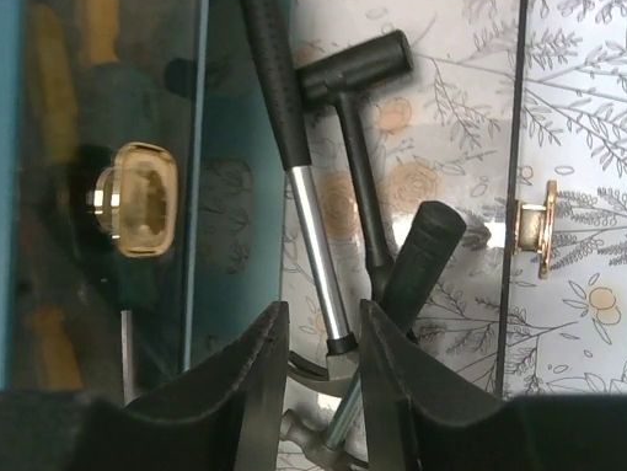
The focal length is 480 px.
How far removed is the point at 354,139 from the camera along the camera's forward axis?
9.59 inches

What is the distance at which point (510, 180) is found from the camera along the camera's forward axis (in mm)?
231

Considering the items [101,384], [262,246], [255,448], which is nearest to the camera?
[255,448]

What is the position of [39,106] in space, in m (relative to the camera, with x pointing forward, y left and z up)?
(0.152, 0.085, 0.040)

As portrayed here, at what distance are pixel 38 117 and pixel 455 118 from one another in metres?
0.183

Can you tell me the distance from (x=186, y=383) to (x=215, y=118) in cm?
24.6

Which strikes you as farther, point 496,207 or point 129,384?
point 496,207

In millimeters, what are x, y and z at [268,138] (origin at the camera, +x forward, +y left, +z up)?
(289, 26, 57)

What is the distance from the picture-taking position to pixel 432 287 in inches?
7.38

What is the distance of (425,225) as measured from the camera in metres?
0.171

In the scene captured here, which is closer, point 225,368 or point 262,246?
point 225,368

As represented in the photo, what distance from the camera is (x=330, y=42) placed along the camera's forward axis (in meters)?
0.275

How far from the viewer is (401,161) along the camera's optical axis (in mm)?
255

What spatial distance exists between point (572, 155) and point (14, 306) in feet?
0.759

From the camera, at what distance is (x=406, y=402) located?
2.81 inches

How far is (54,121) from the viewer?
15.7cm

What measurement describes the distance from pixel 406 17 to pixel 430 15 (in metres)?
0.013

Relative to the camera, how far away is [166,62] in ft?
0.646

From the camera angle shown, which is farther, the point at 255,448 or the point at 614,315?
the point at 614,315

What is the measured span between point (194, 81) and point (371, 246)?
111mm

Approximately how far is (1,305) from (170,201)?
0.062 meters

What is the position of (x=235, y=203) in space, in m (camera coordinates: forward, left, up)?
(0.299, 0.048, 0.019)

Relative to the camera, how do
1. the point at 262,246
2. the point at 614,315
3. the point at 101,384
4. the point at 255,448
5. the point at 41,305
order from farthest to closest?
the point at 262,246, the point at 614,315, the point at 101,384, the point at 41,305, the point at 255,448
